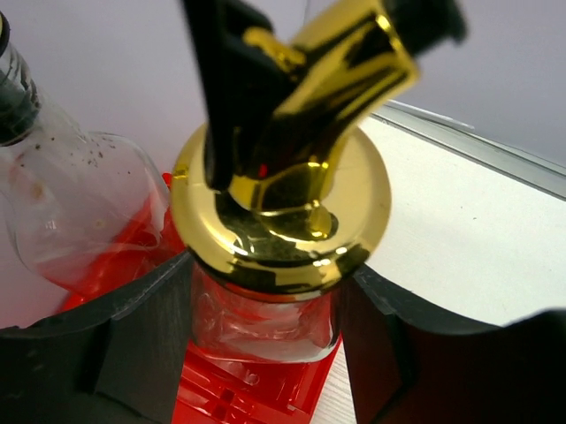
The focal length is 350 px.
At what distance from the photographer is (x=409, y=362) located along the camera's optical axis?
0.06m

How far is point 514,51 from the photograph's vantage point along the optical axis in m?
0.30

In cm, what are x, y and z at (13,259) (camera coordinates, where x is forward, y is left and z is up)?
(17.8, 13.9, -2.2)

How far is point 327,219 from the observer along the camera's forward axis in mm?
92

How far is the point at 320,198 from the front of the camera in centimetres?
9.1

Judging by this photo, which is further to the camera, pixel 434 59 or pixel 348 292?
pixel 434 59

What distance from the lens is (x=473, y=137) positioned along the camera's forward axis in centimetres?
38.2

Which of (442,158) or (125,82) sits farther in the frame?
(442,158)

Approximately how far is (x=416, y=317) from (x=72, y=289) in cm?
22.5

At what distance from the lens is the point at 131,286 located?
10.2 cm

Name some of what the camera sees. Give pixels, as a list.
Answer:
- held clear bottle (281, 212)

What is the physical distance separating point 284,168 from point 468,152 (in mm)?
365

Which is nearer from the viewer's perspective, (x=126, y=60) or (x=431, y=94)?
(x=126, y=60)

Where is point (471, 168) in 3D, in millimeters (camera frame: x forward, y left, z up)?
(367, -206, 53)

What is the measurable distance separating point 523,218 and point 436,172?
3.71 inches

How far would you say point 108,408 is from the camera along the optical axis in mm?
75

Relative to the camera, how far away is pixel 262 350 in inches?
5.47

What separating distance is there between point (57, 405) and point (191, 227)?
0.05 metres
